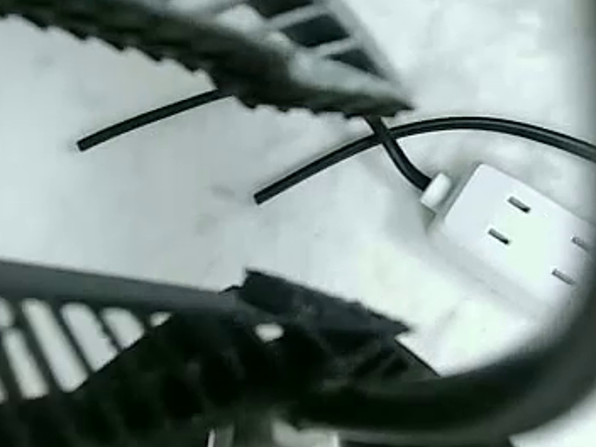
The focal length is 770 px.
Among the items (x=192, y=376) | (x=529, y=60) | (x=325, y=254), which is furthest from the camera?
(x=529, y=60)

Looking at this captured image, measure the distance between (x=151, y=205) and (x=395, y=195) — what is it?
80mm

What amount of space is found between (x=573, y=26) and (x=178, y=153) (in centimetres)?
14.9

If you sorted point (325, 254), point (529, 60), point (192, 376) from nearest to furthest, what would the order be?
1. point (192, 376)
2. point (325, 254)
3. point (529, 60)

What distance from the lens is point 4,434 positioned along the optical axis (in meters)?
0.066

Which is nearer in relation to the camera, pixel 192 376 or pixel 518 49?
pixel 192 376

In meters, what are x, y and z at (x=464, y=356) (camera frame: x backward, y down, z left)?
(-0.239, 0.041, -0.051)

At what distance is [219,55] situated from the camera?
8.2 centimetres

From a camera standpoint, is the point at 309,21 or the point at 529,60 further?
the point at 529,60

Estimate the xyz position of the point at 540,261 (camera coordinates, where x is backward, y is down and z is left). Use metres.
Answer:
(-0.249, 0.012, -0.078)

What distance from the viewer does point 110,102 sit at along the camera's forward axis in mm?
259

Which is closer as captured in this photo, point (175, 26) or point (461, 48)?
point (175, 26)

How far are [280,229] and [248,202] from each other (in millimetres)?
14

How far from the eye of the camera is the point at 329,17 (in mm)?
85

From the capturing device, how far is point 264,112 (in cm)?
26.1

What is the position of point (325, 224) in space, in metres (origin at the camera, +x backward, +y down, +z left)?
(-0.250, 0.000, -0.009)

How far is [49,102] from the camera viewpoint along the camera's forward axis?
258 mm

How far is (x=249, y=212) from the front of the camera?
0.249m

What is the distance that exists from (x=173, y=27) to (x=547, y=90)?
218mm

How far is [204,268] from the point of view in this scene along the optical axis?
0.797ft

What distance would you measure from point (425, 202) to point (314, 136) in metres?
0.043

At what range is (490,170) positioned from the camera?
25.4cm

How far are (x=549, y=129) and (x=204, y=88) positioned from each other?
0.390 feet
